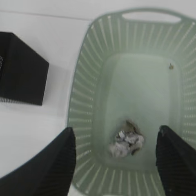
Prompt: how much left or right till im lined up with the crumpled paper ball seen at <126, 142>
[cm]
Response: Right by 1.8cm

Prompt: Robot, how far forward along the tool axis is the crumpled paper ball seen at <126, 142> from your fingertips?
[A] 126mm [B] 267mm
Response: [A] 126mm

